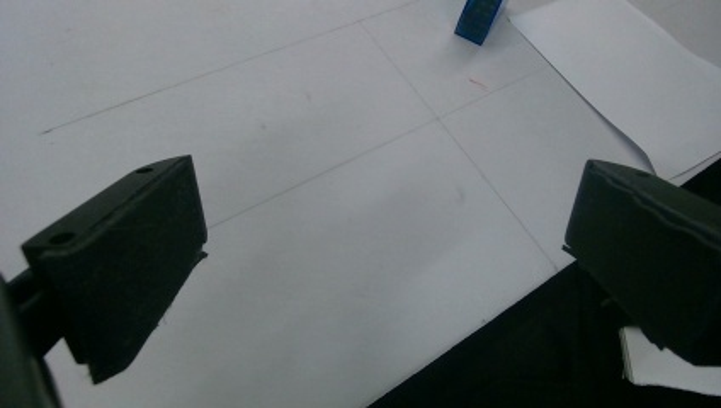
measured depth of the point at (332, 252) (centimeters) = 17.8
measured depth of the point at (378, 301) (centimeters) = 17.0
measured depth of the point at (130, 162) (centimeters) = 18.7
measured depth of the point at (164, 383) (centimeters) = 14.8
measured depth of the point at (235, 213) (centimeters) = 18.1
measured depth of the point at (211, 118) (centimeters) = 20.3
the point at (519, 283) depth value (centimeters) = 18.0
